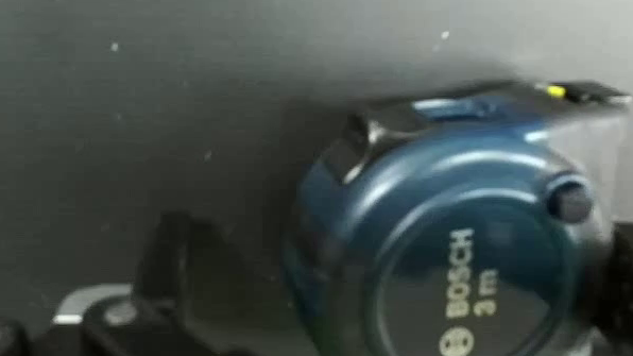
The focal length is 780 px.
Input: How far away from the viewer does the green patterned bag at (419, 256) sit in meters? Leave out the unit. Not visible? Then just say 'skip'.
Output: skip
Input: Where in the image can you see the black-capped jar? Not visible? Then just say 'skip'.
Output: skip
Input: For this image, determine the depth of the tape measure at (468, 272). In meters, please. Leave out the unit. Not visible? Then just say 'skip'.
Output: 0.145
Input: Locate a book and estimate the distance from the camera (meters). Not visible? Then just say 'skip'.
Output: skip
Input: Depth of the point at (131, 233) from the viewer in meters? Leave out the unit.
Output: 0.165
